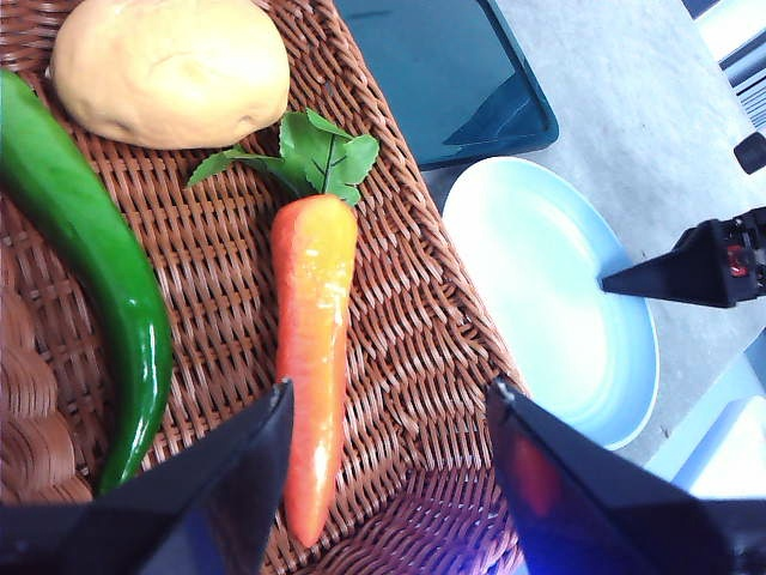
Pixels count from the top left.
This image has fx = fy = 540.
**To separate the green pepper @ column 49, row 179 from the gripper, is it good advice to move the green pepper @ column 49, row 179 toward the camera image's left?**
yes

**If this photo were turned upside down, would the green pepper @ column 49, row 179 show up to the right or left of the carrot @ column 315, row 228?**
right

**If the wrist turned the camera toward the blue plate @ column 535, row 246, would it be turning left or right?**
right

